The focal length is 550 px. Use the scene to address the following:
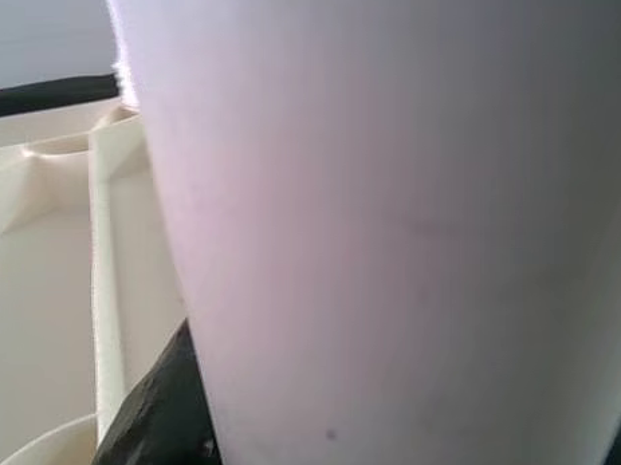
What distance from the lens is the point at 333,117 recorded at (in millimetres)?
43

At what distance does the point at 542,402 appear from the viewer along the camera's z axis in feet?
0.181

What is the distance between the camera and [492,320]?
0.163ft

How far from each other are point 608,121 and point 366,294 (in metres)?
0.024

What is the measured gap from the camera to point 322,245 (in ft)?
0.159

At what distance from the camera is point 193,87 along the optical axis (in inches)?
1.86

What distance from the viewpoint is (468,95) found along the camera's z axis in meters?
0.041

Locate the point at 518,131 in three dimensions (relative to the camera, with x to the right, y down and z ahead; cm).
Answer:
(1.6, -0.8, 4.2)

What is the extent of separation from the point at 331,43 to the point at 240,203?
17mm

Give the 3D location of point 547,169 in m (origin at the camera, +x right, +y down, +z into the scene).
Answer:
(0.019, -0.005, 0.043)

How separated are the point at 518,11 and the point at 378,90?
1.1 cm

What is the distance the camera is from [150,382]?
0.067 metres

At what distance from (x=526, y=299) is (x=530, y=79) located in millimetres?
20

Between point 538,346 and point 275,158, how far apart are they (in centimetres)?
3.1

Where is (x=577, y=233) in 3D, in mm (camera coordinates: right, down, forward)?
(23, 0, 46)

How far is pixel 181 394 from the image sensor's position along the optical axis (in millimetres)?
63

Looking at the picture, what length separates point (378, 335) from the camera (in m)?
0.051
